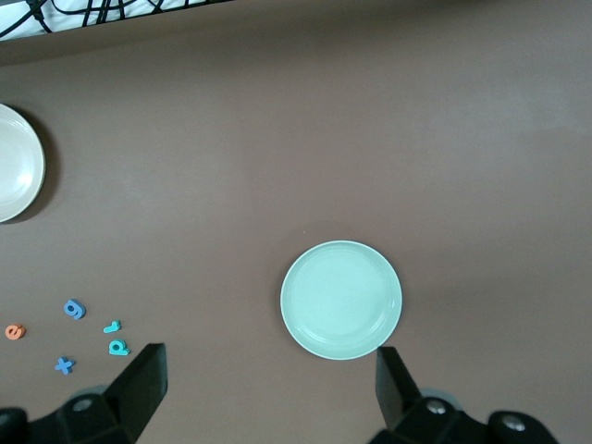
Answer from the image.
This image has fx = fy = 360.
The distance between the lens and pixel <267, 271> is 602 mm.
As the crow flies, the green plate located at <340, 298> to pixel <449, 235> is 210 mm.
In the real scene, pixel <140, 363> and pixel <385, 34> are separated by 607 mm, point to point.
